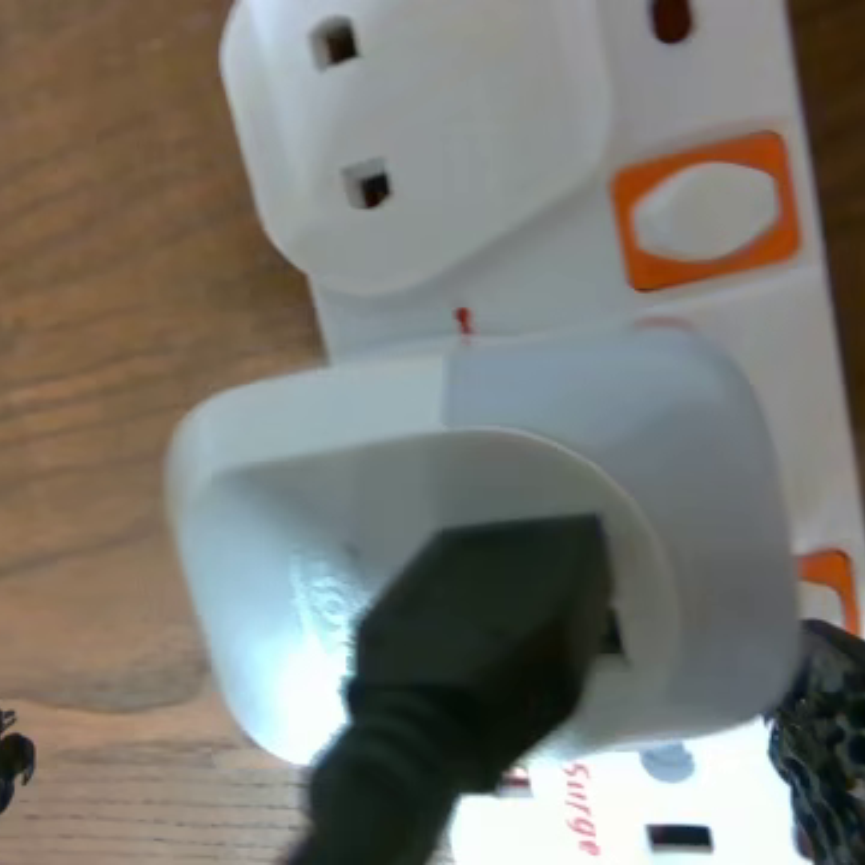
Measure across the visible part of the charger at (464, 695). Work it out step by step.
Actual size: about 1.4 cm
Opposite edges: (357, 662), (558, 725)
Apparent size = sqrt((558 - 357)^2 + (725 - 662)^2) = 211 px
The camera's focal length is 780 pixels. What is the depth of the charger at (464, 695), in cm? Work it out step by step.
Distance = focal length * actual size / apparent size = 780 * 1.4 / 211 = 5.2 cm
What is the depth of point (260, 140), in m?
0.10
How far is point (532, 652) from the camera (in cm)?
5.0
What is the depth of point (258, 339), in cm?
14.5
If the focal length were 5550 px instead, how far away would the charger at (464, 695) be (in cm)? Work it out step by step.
Distance = focal length * actual size / apparent size = 5550 * 1.4 / 211 = 36.8 cm
